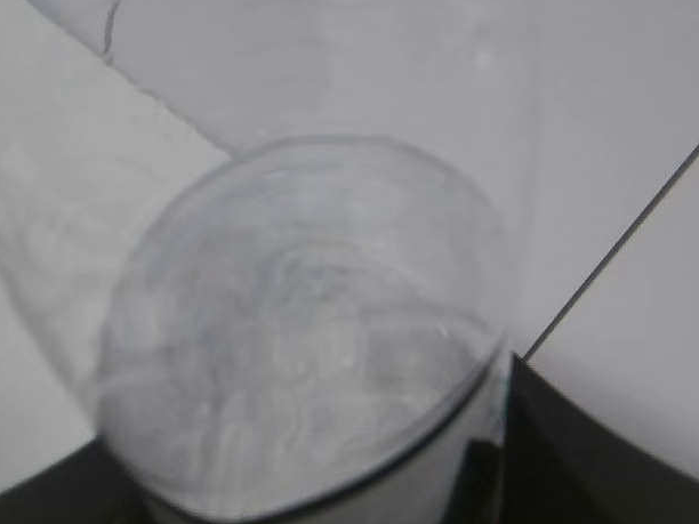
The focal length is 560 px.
Depth of pixel <660, 289> from the viewer? Tell me briefly.

That's 0.317 m.

Which would the camera see as farther away: pixel <548, 57> or pixel <597, 343>? Tell me briefly.

pixel <597, 343>

how far away is pixel <602, 152> from the camera in this shot
Tell me briefly.

The camera is 0.303 m from pixel <602, 152>.

Determine the distance from pixel <597, 343> to pixel <496, 47>. Tell me briefly.

approx 0.187 m

Depth to pixel <642, 35>, please. Tell me briefly.

0.275 m from the camera.

Give the depth of pixel <538, 256> relative to the camera. Tell me briefly.

0.341 m.

Camera distance of pixel <496, 47>? Tell me briefly.

It's 0.303 m away.

